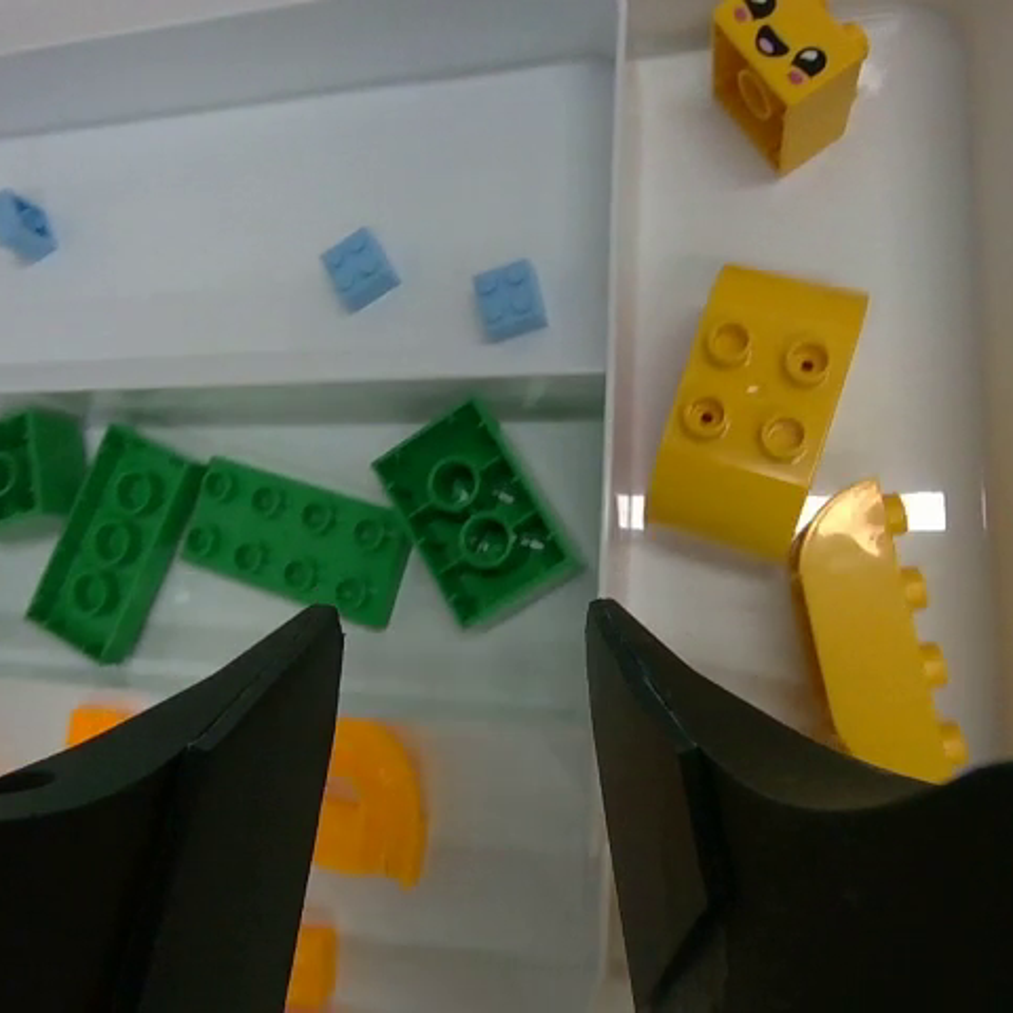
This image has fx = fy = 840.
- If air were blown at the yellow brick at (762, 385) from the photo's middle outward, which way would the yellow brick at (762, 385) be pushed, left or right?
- Right
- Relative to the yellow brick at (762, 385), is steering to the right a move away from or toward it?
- Toward
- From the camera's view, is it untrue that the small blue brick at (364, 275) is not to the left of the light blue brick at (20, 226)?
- No
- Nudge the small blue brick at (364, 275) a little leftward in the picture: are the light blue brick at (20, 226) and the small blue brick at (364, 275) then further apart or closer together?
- Closer together
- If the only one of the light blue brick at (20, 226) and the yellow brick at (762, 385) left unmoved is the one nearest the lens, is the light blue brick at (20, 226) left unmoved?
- No
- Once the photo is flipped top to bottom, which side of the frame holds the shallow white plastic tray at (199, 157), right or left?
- Left
